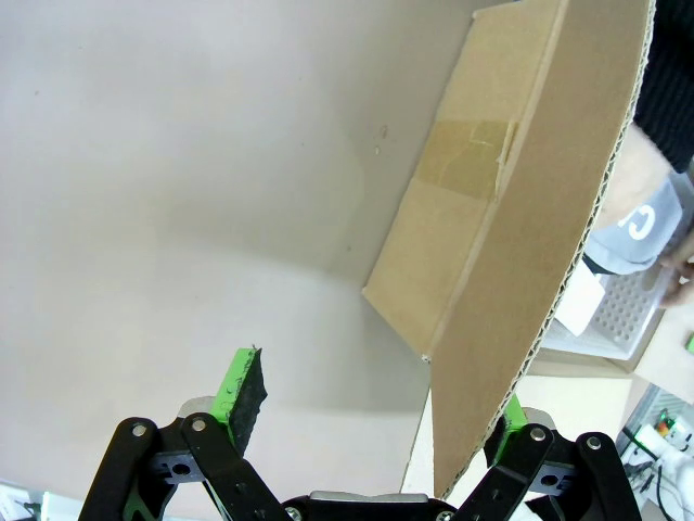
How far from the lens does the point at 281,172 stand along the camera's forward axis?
0.258 metres

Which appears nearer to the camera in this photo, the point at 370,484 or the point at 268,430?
the point at 268,430

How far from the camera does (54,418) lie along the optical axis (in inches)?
9.99

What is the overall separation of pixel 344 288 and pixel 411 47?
0.191 m

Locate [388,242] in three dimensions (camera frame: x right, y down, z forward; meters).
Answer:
(0.031, -0.018, 0.294)

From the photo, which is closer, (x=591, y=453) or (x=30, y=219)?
(x=591, y=453)

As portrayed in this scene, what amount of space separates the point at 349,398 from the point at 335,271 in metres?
0.129

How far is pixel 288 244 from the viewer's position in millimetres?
278

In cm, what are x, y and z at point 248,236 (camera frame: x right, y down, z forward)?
(-6.8, -2.1, 26.6)

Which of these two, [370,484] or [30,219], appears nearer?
[30,219]

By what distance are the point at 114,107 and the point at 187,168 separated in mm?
64

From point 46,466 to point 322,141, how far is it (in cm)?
38.9

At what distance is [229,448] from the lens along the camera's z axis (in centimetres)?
8.7

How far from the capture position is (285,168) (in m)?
0.258

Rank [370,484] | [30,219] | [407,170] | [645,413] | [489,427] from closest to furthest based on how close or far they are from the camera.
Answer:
[489,427], [30,219], [407,170], [370,484], [645,413]

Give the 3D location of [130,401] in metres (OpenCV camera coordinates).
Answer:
(-0.176, 0.110, 0.275)

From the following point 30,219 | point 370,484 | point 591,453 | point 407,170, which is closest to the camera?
point 591,453

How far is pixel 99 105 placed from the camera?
198 mm

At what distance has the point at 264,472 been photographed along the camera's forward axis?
1.148 ft

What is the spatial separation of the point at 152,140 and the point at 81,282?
11.1 centimetres

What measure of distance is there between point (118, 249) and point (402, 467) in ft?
1.252

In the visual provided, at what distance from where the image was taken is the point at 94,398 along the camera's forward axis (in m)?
0.263

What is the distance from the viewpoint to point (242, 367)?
12.6 cm
